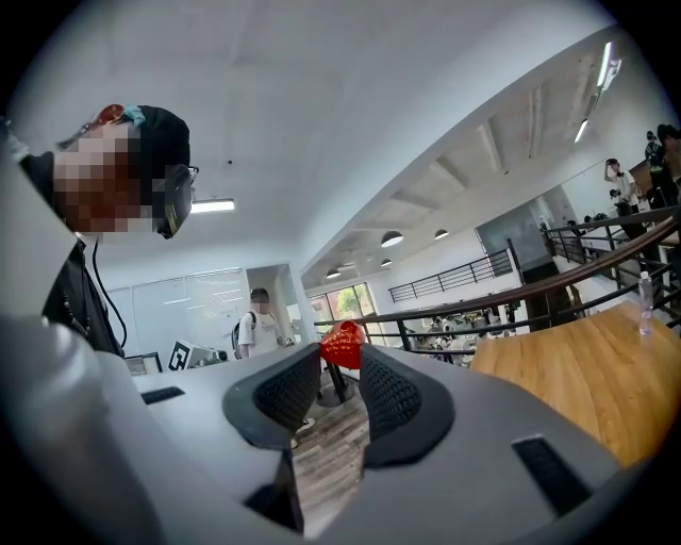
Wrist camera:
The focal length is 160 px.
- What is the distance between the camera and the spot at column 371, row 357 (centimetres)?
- 9.3 centimetres
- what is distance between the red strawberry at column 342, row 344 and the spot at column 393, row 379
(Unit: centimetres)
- 4.3 centimetres
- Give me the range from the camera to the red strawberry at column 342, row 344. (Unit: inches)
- 4.2 inches
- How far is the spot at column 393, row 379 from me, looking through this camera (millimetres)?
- 75 millimetres
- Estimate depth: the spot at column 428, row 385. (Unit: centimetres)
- 6.1 centimetres
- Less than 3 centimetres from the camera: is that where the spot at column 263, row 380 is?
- no
